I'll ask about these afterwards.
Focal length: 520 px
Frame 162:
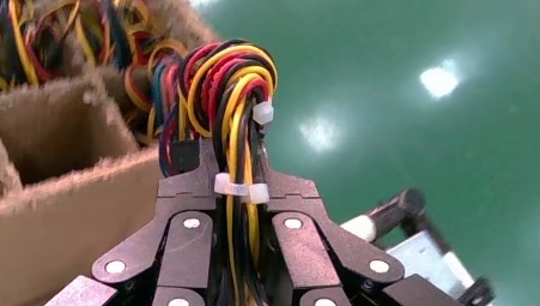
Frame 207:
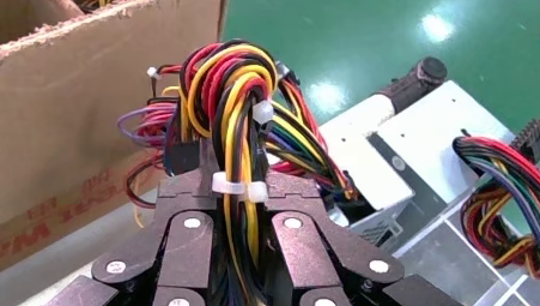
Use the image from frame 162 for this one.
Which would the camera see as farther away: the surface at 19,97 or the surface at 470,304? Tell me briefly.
That's the surface at 470,304.
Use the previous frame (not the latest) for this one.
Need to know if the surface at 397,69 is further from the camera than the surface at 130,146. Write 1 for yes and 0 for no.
1
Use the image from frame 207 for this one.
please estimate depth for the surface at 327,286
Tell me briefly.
Roughly 9.7 centimeters from the viewpoint.
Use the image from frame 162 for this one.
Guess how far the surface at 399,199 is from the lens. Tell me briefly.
Roughly 55.8 centimeters from the viewpoint.
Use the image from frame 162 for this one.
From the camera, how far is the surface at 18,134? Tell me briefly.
It's roughly 38.7 centimeters from the lens.
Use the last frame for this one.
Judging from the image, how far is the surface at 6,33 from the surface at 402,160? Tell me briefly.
Close to 27.5 centimeters.
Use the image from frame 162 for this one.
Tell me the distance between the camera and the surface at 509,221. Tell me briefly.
185.8 centimeters, roughly.
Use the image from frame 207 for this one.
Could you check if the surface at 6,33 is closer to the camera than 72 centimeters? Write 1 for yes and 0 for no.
1
